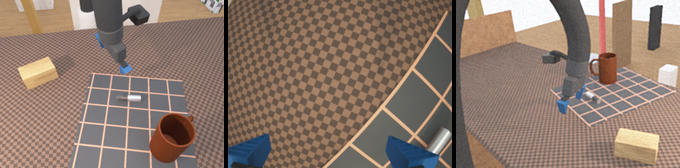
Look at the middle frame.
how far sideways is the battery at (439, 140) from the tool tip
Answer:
right: 13.0 centimeters
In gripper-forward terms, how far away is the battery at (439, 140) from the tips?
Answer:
0.8 centimeters
